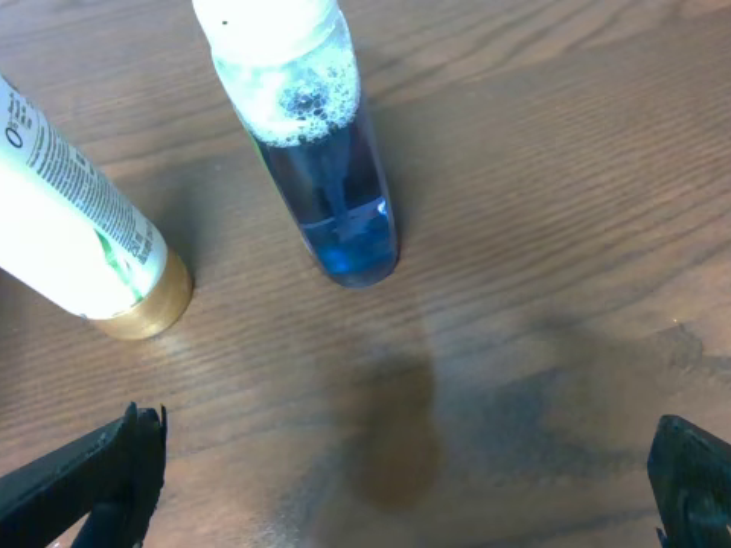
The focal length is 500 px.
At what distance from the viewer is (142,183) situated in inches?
11.62

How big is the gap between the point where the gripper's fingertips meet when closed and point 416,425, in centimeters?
10.1

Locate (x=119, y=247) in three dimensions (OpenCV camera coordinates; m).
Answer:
(-0.096, -0.010, 0.201)

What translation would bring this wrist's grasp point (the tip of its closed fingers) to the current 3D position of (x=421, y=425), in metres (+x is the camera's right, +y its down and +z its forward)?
(0.014, 0.024, 0.096)

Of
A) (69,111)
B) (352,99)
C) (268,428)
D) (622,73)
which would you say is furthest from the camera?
(69,111)

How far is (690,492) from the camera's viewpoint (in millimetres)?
76

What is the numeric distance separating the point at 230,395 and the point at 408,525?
3.57 inches

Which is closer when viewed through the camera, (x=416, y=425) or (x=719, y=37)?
(x=416, y=425)

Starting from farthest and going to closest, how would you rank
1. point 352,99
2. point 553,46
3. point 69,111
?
point 69,111
point 553,46
point 352,99

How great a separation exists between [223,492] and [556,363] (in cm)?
13.9

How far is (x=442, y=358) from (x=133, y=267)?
13.2cm

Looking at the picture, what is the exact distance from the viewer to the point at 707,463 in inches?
2.82

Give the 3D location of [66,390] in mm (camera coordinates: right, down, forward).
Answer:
(-133, 52, 230)

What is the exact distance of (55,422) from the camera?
22.2cm

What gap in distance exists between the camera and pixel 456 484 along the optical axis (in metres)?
0.177

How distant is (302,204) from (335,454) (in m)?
0.096

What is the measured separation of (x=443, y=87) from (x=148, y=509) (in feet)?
0.875

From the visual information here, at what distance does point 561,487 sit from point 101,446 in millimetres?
149

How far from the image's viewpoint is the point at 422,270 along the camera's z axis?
0.228 meters

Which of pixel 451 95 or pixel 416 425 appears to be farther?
pixel 451 95

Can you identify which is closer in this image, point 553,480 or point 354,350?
point 553,480

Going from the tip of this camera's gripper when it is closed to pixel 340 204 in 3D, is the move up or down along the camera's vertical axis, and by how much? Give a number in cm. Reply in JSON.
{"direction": "up", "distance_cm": 6.0}

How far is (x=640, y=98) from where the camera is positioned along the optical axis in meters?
0.260

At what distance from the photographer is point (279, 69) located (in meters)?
0.138

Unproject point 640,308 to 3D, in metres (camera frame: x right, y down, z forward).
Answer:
(0.115, 0.014, 0.198)

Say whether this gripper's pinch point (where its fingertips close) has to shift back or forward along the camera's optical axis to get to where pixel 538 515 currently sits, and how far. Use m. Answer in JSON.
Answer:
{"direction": "forward", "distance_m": 0.072}

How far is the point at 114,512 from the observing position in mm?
86
